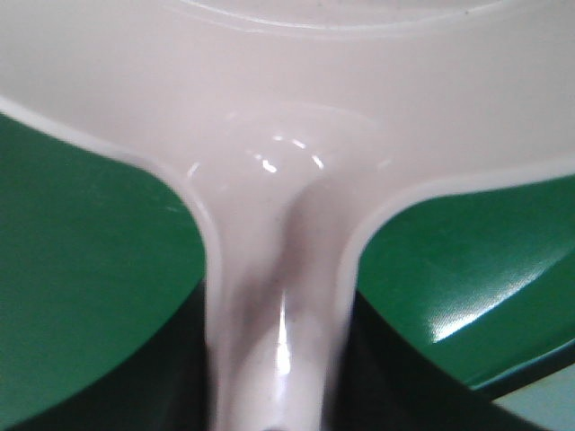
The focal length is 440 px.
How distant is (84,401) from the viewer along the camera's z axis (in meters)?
0.06

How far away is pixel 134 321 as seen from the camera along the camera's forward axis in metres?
0.24

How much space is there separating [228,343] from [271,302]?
0.02 meters

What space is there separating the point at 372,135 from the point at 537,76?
4.2 cm

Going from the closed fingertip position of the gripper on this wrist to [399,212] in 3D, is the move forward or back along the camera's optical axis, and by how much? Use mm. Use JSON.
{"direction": "forward", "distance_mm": 55}

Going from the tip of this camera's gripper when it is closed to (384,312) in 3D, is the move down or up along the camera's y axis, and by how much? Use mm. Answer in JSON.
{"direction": "down", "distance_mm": 27}

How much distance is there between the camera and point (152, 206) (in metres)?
0.20

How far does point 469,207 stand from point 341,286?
0.10m

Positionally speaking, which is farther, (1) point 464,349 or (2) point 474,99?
(1) point 464,349

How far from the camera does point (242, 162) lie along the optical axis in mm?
116

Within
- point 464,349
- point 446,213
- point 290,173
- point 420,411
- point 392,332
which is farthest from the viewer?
point 464,349

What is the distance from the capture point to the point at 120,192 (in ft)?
0.63

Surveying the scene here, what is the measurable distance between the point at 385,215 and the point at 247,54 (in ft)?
0.28

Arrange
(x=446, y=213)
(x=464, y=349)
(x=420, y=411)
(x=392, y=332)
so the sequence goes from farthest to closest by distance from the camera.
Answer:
1. (x=464, y=349)
2. (x=446, y=213)
3. (x=392, y=332)
4. (x=420, y=411)

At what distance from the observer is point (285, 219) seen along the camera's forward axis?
0.11 meters

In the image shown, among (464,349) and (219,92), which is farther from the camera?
(464,349)

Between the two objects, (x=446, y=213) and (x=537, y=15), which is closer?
(x=537, y=15)

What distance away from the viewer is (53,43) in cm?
11.2

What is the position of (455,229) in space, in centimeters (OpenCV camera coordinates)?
(7.4, 1.4, 18.2)

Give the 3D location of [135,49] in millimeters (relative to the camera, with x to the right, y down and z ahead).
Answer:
(-36, -38, 116)

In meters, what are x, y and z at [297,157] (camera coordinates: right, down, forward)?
(0.006, -0.010, 0.115)

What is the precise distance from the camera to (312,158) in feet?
0.38

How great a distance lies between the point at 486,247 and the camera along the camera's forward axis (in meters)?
0.19

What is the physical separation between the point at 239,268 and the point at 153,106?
1.97 inches

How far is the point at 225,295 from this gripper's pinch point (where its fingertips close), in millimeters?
26

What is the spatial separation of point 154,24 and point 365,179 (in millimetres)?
68

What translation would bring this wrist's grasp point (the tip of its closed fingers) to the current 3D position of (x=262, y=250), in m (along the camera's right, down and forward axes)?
(-0.003, -0.017, -0.016)
